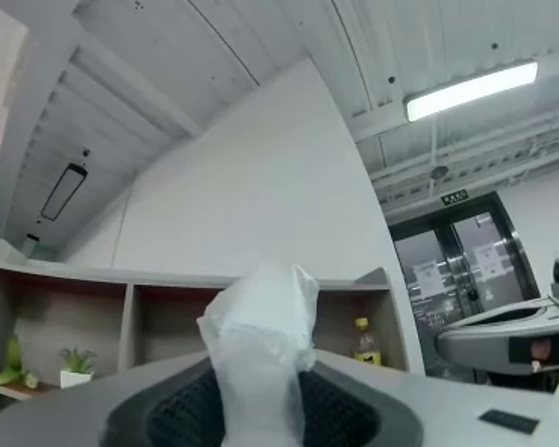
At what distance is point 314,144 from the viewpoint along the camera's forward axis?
1.038m

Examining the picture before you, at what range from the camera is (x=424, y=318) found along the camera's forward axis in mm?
2585

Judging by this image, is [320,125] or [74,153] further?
[74,153]

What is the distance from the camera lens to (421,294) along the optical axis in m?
2.728

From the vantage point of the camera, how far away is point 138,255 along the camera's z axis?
138.1cm

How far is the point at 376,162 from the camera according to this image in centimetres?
237.7

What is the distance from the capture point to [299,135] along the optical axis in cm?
111.2

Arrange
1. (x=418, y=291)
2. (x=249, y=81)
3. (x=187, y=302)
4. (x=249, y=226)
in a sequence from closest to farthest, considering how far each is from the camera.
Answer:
1. (x=187, y=302)
2. (x=249, y=226)
3. (x=249, y=81)
4. (x=418, y=291)

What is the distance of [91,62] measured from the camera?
113.4cm

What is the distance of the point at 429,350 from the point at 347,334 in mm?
2851

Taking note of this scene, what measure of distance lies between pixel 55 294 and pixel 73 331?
0.093m

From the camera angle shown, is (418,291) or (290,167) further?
(418,291)

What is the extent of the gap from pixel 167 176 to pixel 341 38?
1.608 meters

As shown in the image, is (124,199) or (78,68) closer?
(78,68)

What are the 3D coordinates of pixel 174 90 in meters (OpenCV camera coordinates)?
(-0.751, -1.012, 1.473)

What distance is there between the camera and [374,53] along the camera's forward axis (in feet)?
4.677

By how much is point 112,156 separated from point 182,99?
38.80 inches

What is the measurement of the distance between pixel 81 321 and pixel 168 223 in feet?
3.462

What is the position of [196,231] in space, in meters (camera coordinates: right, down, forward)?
(-0.446, 0.038, 1.172)

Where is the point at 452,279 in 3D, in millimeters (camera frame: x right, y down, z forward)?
(2294, 698, 2641)

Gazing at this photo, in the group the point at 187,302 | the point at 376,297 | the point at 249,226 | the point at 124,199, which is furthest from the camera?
the point at 124,199

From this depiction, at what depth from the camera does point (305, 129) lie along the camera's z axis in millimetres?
1112

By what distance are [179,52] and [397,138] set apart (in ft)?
6.661
